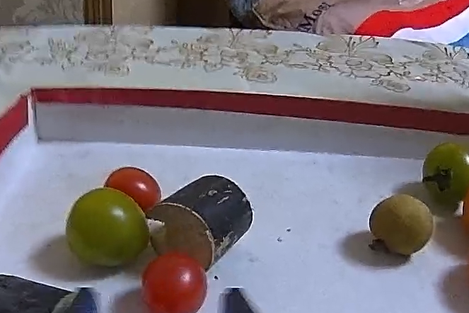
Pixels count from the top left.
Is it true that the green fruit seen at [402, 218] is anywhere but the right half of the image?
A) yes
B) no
B
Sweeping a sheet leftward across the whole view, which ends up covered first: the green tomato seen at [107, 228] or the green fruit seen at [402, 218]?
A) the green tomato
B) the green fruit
B
